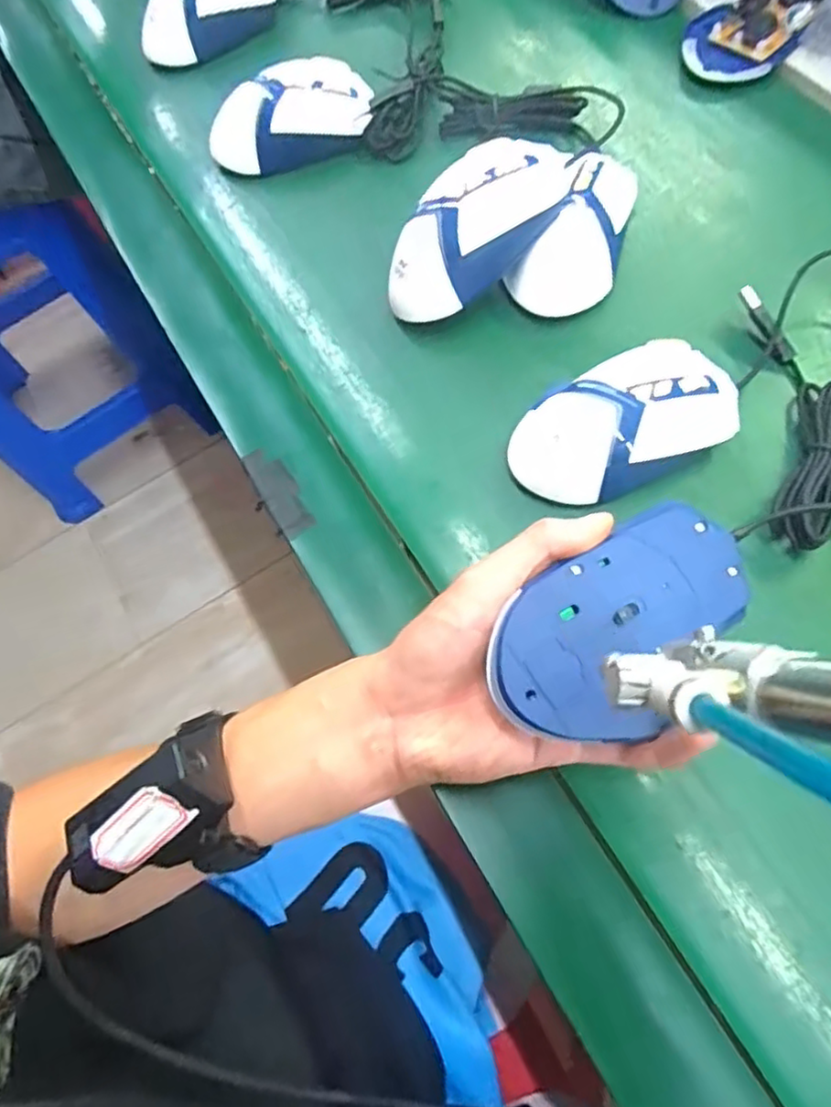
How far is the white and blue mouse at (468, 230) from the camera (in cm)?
38.6
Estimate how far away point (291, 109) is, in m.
0.453
